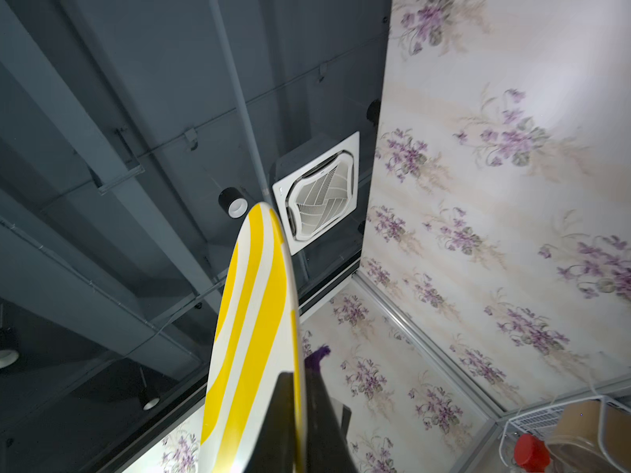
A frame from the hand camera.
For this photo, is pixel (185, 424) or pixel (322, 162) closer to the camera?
It's pixel (185, 424).
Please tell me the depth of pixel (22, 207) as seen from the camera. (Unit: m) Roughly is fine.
About 1.6 m.
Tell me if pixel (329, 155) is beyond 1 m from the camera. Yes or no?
Yes
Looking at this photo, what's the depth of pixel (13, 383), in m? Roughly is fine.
Looks like 2.2 m.
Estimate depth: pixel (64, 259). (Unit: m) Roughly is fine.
1.7 m from the camera.
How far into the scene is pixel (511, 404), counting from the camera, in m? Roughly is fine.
I'd say 0.7 m.
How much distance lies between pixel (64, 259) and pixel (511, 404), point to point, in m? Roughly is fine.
It's about 2.4 m.
